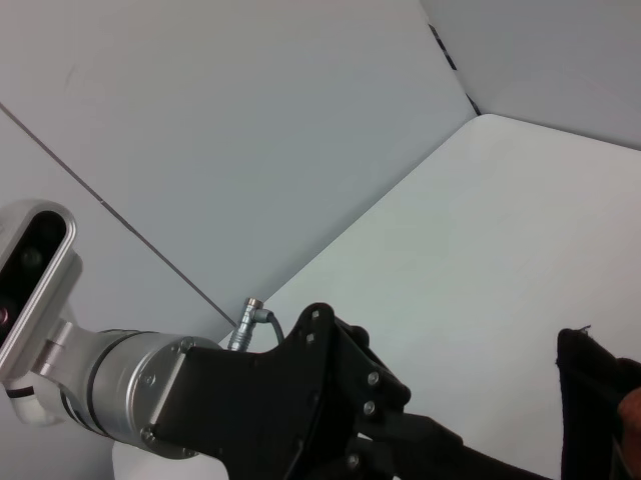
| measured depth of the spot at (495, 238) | 57 cm |
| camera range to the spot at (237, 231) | 71 cm |
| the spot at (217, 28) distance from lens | 62 cm |
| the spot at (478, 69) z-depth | 70 cm |
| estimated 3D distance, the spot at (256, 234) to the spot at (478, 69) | 32 cm |
